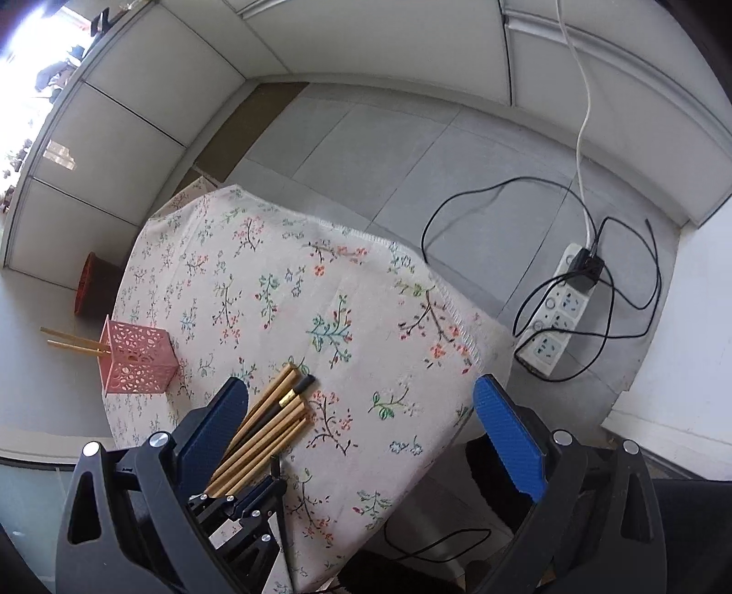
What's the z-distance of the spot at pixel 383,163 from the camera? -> 56.4 centimeters
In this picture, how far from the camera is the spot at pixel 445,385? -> 18.2 centimeters
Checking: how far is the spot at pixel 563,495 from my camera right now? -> 4.2 centimeters
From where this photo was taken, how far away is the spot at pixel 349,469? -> 19.5 centimeters
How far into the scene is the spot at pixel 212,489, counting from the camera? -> 24.4 centimeters
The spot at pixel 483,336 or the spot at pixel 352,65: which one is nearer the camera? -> the spot at pixel 483,336
